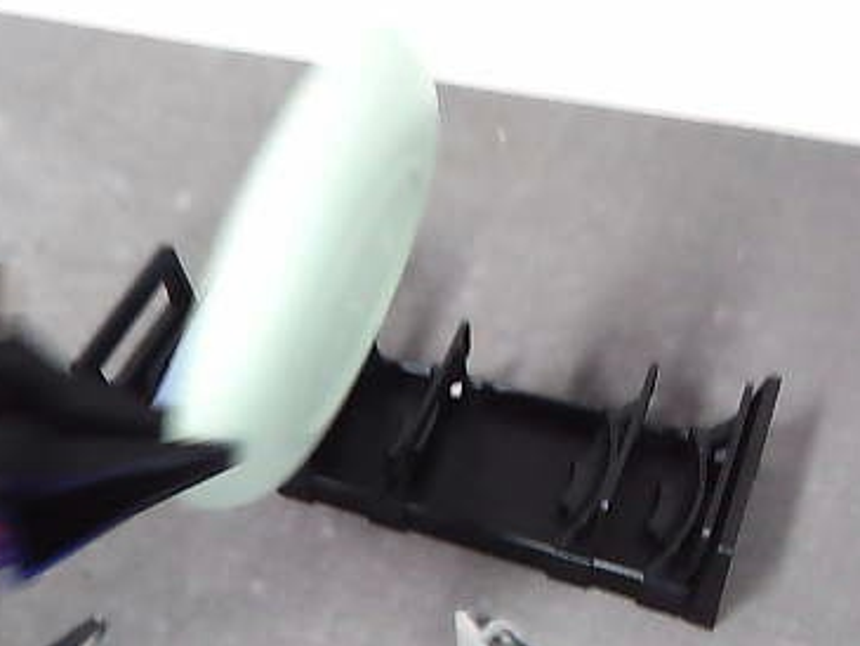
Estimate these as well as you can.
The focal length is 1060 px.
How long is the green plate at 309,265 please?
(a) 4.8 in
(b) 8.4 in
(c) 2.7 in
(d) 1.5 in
(b)
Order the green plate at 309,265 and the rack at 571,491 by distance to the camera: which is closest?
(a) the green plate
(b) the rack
(a)
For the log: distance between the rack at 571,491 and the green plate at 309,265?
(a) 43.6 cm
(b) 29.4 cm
(b)
